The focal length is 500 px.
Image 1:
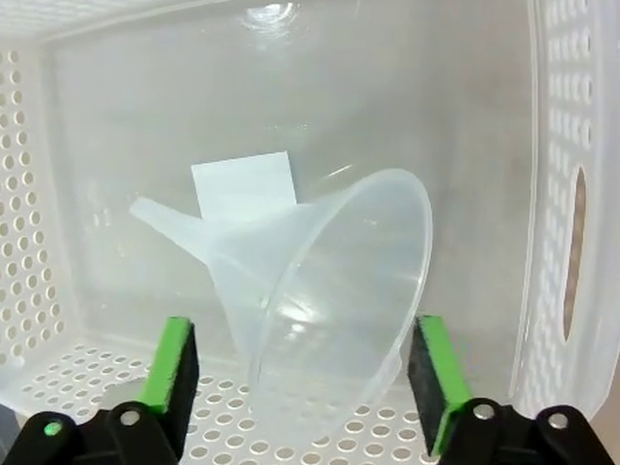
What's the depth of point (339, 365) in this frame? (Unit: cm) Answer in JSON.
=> {"estimate_cm": 23.3}
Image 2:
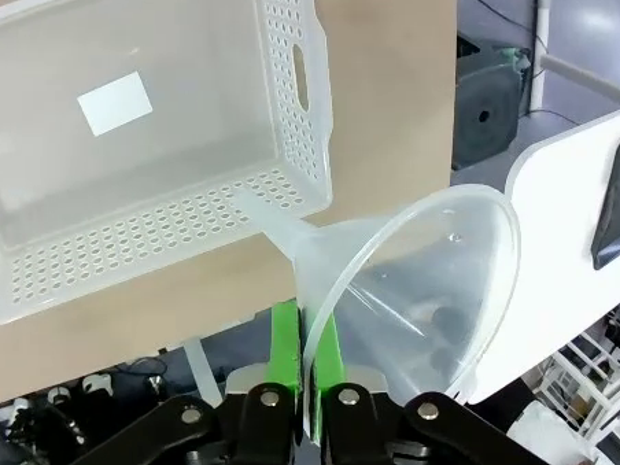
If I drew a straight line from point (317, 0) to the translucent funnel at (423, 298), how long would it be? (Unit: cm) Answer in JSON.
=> {"estimate_cm": 29.7}
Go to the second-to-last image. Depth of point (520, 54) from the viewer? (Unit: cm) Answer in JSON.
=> {"estimate_cm": 16.9}
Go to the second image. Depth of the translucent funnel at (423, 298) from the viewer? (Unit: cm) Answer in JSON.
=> {"estimate_cm": 18.7}
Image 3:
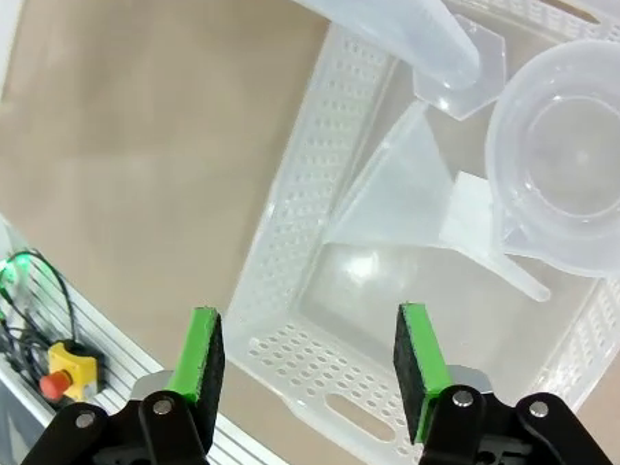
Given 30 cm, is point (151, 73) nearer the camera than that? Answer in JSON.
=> {"estimate": false}
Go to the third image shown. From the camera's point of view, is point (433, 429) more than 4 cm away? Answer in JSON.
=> {"estimate": true}
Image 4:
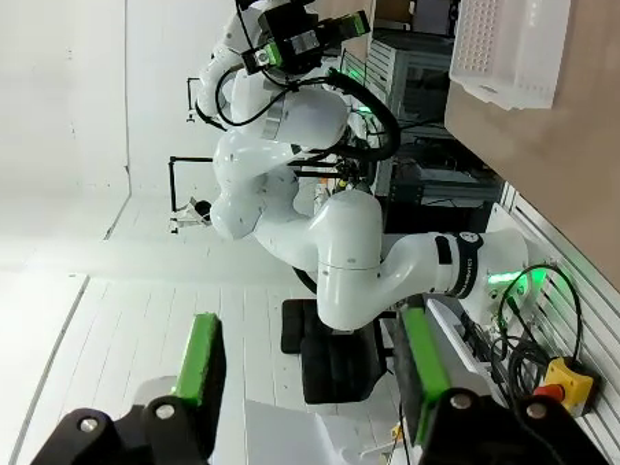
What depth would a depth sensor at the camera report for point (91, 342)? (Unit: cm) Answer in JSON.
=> {"estimate_cm": 273.1}
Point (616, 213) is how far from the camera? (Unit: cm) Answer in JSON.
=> {"estimate_cm": 49.2}
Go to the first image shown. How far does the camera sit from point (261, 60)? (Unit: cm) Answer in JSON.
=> {"estimate_cm": 20.5}
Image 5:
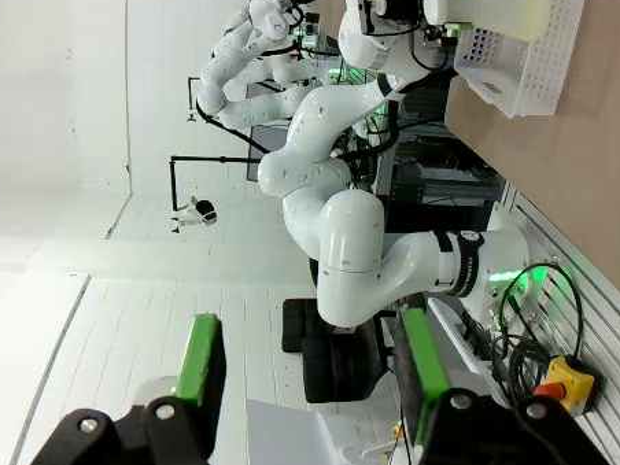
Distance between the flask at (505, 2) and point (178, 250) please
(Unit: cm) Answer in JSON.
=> {"estimate_cm": 345.0}
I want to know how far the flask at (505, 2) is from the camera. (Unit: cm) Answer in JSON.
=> {"estimate_cm": 58.6}
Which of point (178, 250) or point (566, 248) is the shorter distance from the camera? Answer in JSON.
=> {"estimate": "point (566, 248)"}
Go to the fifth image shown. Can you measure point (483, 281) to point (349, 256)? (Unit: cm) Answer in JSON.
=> {"estimate_cm": 26.2}
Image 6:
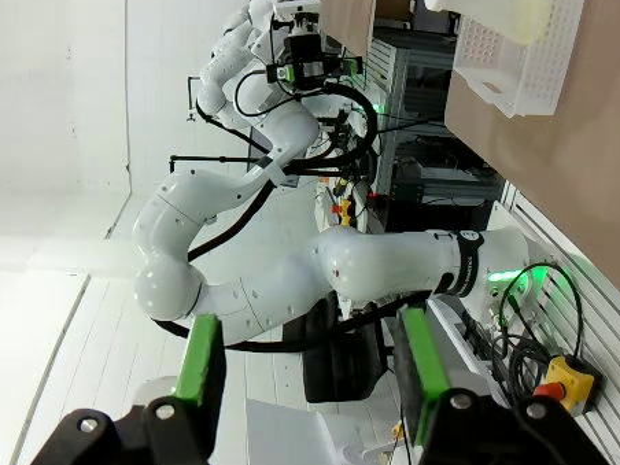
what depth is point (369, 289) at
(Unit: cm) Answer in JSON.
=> {"estimate_cm": 83.0}
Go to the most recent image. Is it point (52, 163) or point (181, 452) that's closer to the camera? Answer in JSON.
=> {"estimate": "point (181, 452)"}
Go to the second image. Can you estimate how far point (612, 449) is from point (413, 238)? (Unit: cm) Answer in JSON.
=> {"estimate_cm": 490.5}
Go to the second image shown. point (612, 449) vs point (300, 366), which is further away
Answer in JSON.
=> {"estimate": "point (612, 449)"}
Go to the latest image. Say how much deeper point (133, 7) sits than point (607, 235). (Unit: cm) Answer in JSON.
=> {"estimate_cm": 296.8}
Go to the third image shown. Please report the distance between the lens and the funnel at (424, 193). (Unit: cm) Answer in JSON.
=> {"estimate_cm": 32.9}
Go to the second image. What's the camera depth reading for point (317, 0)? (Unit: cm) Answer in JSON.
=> {"estimate_cm": 38.5}
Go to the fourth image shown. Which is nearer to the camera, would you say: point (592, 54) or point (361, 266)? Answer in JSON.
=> {"estimate": "point (592, 54)"}
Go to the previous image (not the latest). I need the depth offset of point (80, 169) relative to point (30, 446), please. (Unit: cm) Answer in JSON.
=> {"estimate_cm": 205.1}
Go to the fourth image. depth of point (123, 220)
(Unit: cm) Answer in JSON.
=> {"estimate_cm": 399.7}
